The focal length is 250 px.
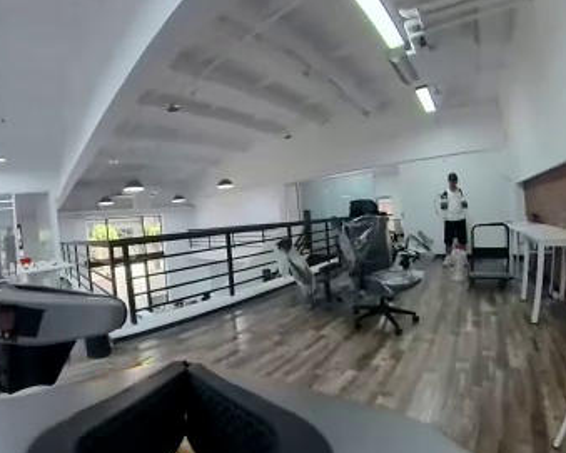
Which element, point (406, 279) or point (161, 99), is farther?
point (161, 99)

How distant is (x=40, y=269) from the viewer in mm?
1724

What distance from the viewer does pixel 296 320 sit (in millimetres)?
2685

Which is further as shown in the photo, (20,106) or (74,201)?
(74,201)

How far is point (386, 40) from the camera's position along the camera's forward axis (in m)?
2.558

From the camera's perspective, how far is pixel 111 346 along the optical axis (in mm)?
1788

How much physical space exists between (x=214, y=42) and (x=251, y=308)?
11.413ft

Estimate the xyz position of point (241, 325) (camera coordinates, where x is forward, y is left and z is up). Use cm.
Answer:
(254.0, 39.6, -103.8)

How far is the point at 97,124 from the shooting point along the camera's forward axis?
6.048 feet

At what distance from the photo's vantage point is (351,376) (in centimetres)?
164.8

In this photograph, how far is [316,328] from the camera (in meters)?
2.477

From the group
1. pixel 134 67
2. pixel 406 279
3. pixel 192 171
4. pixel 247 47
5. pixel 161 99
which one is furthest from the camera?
pixel 192 171

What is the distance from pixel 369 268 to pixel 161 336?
7.166 ft

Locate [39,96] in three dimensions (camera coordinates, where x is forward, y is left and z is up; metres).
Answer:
(2.582, 3.749, 2.321)

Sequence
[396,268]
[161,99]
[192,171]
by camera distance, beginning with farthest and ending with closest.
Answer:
[192,171], [161,99], [396,268]

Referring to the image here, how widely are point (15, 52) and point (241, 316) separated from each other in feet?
14.732

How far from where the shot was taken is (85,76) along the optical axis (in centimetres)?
219.7

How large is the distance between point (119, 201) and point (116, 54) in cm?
382.7

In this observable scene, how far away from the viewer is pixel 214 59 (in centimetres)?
322.9

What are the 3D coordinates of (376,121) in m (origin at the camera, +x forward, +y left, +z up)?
(5.731, -2.184, 2.311)

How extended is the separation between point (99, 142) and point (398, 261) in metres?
3.495

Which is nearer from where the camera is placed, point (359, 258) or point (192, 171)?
point (359, 258)

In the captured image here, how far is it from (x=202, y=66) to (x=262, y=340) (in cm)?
374.8
